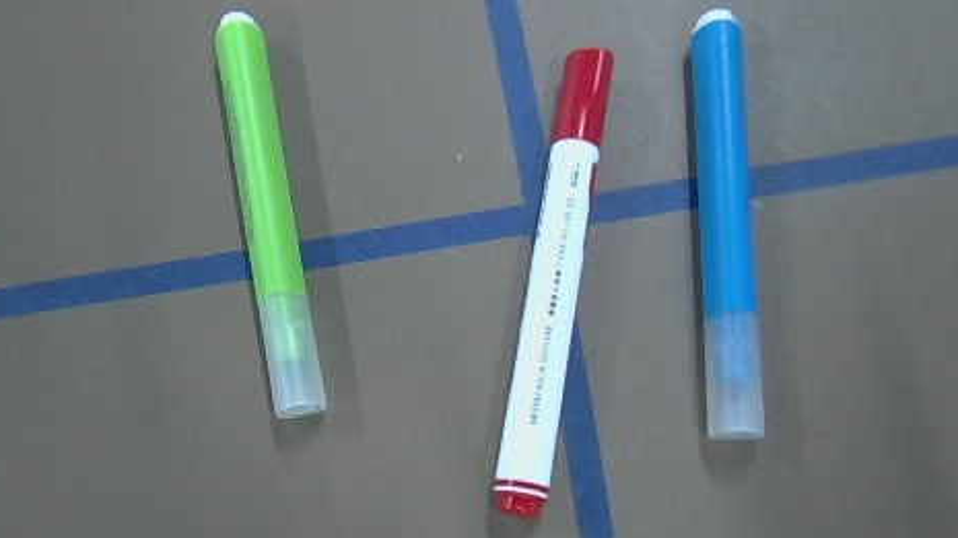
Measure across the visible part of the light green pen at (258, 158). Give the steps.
Real span ≈ 13.2 cm
Edges: (234, 13), (301, 416)
Span in pixels = √((301 - 234)² + (416 - 13)²) = 409 px
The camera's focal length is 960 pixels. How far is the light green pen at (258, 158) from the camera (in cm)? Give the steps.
Depth = focal length × real span / span in pixels = 960 × 13.2 / 409 = 31.0 cm
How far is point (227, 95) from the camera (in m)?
0.30
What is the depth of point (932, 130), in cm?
29.2
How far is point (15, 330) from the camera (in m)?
0.30
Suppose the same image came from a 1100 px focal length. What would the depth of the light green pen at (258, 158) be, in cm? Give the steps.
Depth = focal length × real span / span in pixels = 1100 × 13.2 / 409 = 35.5 cm
